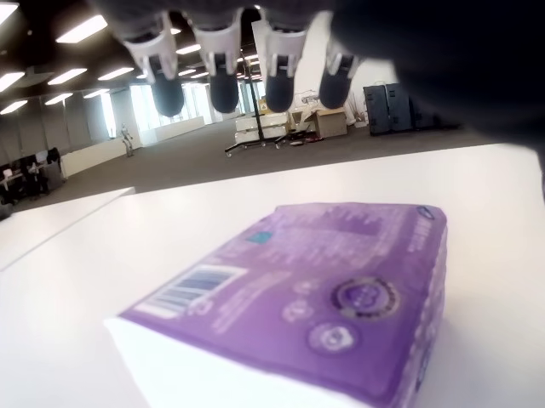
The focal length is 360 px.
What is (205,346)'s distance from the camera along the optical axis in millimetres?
82

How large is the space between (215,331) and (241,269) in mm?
36

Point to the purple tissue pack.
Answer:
(324,298)

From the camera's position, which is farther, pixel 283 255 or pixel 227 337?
pixel 283 255

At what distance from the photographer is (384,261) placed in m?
0.108

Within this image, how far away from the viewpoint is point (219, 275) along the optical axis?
11.7 centimetres

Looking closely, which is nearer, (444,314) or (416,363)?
(416,363)

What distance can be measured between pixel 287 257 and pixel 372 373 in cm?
6.4

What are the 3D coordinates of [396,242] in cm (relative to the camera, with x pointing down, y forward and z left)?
(1.3, 12.0, -4.4)

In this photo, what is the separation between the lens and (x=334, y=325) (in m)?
0.081

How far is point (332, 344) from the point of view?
75 millimetres

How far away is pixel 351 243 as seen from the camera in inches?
4.97

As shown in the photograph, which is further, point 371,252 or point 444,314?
point 444,314

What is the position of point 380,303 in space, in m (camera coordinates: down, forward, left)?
(0.026, 0.088, -0.029)

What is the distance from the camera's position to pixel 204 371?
8.3 cm

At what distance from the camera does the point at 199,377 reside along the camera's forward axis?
86mm

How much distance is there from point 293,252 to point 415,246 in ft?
0.145

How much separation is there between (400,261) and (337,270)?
21mm
